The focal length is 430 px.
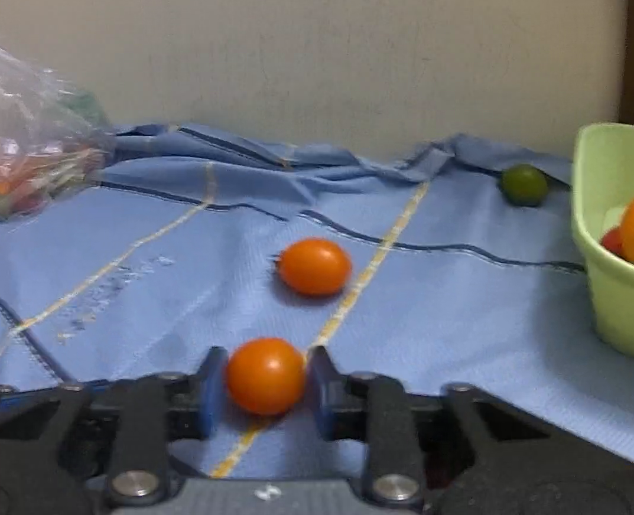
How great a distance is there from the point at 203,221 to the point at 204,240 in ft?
0.089

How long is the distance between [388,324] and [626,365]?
0.111 m

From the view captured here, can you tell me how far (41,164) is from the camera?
0.356m

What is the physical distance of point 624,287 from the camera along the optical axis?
0.132 m

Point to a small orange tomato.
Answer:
[265,376]

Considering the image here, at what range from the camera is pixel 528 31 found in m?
0.251

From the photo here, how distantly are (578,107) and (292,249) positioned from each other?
0.767 feet

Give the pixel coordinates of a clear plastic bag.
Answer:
(4,140)

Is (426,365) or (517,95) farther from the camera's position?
(517,95)

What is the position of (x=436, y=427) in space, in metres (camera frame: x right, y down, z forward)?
(0.027, 0.037, 0.089)

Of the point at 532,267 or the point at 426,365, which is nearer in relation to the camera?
the point at 426,365

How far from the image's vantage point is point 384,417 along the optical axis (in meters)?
0.081

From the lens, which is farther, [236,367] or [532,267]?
[532,267]

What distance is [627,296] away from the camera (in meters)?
0.134

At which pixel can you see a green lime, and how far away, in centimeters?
(522, 184), 27.1 centimeters

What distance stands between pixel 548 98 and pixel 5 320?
39.3cm

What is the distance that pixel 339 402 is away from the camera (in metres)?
0.100

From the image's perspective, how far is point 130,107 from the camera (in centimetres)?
42.6

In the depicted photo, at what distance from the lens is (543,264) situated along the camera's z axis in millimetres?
213

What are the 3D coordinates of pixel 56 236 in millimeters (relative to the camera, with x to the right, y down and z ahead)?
(-205, -17, 306)
